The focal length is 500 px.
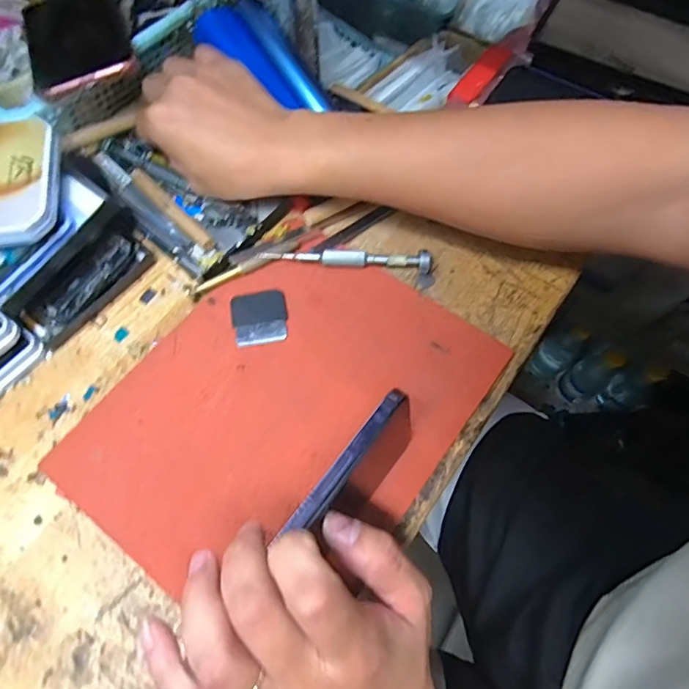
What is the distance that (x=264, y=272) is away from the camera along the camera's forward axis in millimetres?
375

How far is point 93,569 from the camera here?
298mm

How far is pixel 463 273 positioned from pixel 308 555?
0.257 meters

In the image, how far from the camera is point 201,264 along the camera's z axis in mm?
386

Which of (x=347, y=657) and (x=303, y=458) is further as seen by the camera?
(x=303, y=458)

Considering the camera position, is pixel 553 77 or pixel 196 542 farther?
pixel 553 77

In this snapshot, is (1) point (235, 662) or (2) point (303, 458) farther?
(2) point (303, 458)

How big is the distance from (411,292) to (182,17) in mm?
293

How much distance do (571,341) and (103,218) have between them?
2.369ft

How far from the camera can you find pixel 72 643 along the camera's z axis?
28.2cm

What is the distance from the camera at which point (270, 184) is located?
1.140ft

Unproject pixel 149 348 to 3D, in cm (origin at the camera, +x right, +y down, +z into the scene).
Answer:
(-14.0, 0.3, 36.1)

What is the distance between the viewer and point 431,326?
1.190 ft

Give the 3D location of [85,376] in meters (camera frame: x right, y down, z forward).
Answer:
(-0.180, 0.022, 0.350)

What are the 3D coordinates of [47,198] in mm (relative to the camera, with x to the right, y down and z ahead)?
(-193, -95, 327)

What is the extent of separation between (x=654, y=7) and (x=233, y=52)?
1.289ft

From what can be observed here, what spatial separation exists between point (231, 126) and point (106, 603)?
30.4cm

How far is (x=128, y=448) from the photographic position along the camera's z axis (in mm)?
326

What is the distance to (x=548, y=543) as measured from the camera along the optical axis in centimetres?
45.2

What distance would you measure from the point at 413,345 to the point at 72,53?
0.477 m

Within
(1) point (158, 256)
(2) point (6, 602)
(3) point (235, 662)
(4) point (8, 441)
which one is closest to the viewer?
(3) point (235, 662)

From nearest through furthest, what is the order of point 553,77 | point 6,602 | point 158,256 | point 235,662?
point 235,662 < point 6,602 < point 158,256 < point 553,77

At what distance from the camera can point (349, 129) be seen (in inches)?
12.82
